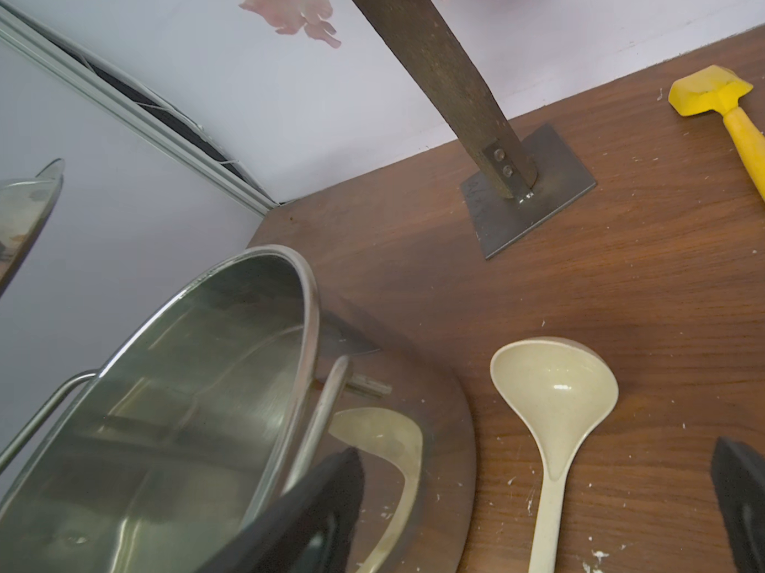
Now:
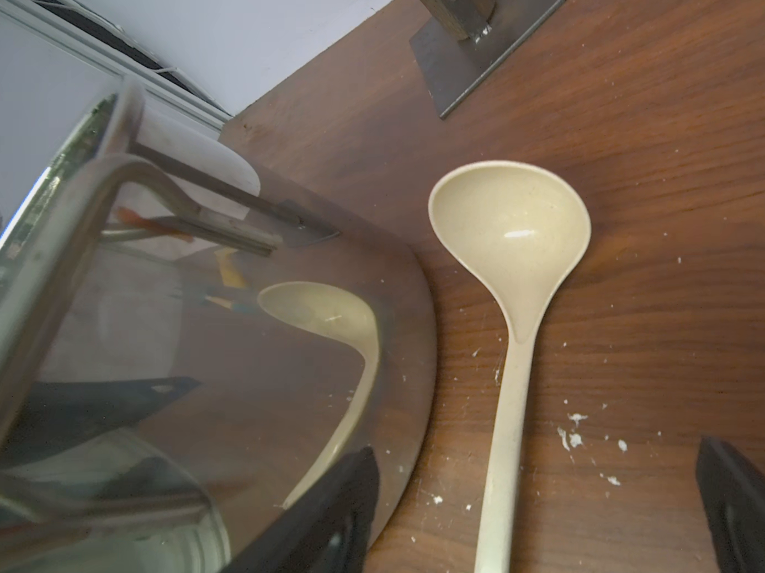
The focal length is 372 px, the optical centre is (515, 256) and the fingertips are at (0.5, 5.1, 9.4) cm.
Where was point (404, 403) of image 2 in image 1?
[439, 523]
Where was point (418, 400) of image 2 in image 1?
[457, 521]
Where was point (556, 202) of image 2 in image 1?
[590, 367]
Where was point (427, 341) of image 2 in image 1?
[467, 464]
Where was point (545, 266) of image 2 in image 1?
[577, 414]
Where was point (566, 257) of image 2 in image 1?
[594, 409]
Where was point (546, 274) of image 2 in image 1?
[577, 422]
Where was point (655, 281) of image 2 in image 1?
[664, 440]
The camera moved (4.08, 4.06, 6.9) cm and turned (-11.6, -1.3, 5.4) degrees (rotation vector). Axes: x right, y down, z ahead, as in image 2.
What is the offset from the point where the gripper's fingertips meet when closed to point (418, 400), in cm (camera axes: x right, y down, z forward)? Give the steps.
In image 1: (457, 521)
Lens distortion: small
Without the rotation = (457, 521) rotated by (11.6, 1.3, -5.4) degrees = (491, 423)
Disparity in x = 491 − 418 = 73 px
Pixels from centre = 491 − 515 = -24 px
Depth = (focal length × move right − pixels from centre × move ahead) ÷ disparity = (372 × 4.08 − (-24) × 6.9) ÷ 73 = (1517.76 − (-165.6)) ÷ 73 = 1683.36 ÷ 73 = 23.1 cm
Right of the camera ≈ -6.1 cm
Down from the camera ≈ 8.4 cm
From the fingertips = (right, down, depth) − fingertips = (-6.1, 8.4, 23.1) − (0.5, 5.1, 9.4) = (-6.6, 3.3, 13.7) cm
Between the fingers? no
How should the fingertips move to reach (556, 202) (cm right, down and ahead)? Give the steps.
In image 1: (590, 367)
Lens distortion: small, but non-square pixels can throw off triangulation
Depth by eye ≈ 20.5 cm
Right of the camera ≈ 2.3 cm
Down from the camera ≈ -2.8 cm
From the fingertips = (right, down, depth) − fingertips = (2.3, -2.8, 20.5) − (0.5, 5.1, 9.4) = (1.8, -7.9, 11.1) cm
Between the fingers? no
